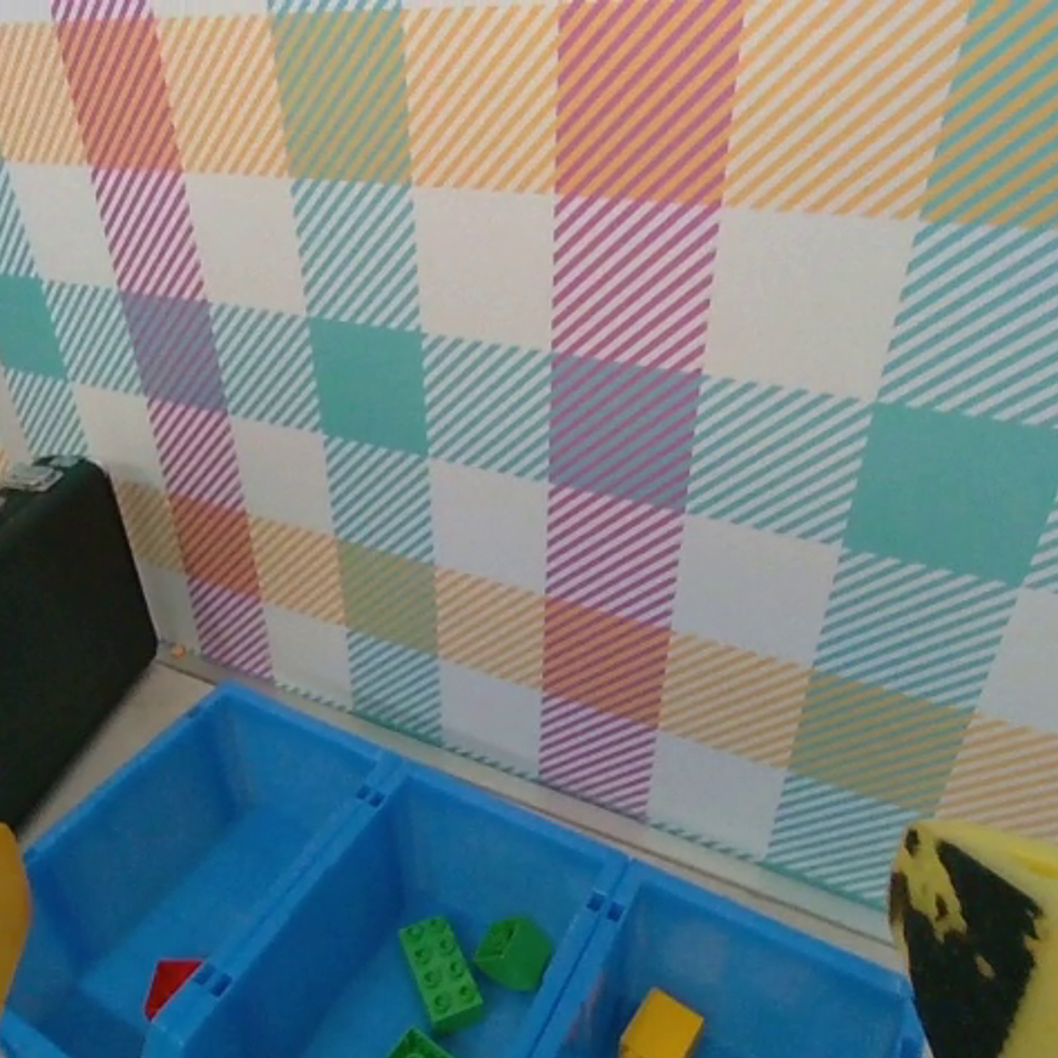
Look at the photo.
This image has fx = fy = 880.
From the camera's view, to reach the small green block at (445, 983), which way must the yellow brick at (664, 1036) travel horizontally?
left
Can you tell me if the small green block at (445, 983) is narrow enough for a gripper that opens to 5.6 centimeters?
yes
